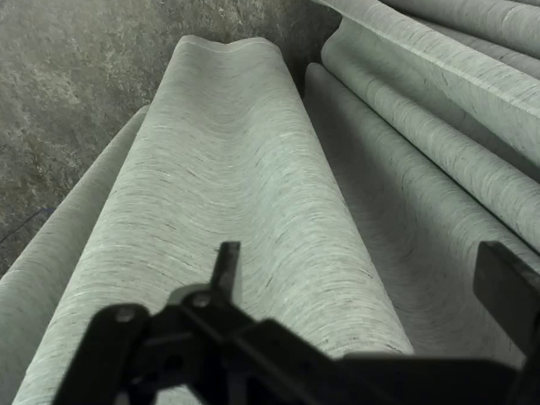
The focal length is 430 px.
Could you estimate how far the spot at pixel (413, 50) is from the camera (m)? 0.590 m.
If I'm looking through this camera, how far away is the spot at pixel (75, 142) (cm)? 152.3 cm.
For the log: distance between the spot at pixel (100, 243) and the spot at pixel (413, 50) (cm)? 46.8 cm.
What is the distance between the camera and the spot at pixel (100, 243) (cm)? 42.2 cm.
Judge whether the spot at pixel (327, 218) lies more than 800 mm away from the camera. No.
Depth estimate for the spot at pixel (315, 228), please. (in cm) 39.2 cm.
